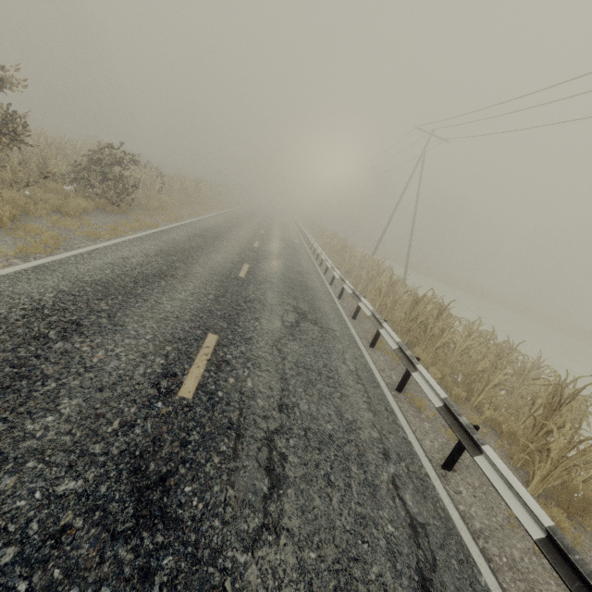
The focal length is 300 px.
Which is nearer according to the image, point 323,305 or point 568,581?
point 568,581

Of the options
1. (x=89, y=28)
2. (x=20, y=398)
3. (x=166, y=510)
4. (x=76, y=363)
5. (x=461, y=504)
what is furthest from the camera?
(x=89, y=28)

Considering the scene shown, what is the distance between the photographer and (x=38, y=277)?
202 inches

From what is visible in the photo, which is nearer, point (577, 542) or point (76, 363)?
point (76, 363)

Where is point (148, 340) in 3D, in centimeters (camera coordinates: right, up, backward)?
(-224, -68, -448)

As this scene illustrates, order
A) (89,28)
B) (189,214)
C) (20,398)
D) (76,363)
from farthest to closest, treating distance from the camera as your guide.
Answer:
(89,28)
(189,214)
(76,363)
(20,398)

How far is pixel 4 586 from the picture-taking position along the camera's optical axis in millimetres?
1758

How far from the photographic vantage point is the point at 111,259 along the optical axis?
6988 mm

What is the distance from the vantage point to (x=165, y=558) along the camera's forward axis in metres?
2.16

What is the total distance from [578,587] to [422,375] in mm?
3121

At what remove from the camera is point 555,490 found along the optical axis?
4.86 metres

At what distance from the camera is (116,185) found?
11.7 metres

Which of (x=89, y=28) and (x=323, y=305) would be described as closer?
(x=323, y=305)

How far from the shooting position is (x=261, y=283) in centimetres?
936

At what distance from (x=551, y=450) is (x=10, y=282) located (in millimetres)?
9152

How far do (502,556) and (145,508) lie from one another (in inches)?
163

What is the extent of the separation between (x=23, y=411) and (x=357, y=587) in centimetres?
338

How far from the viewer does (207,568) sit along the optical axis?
2197 millimetres

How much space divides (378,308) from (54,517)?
11.1 metres
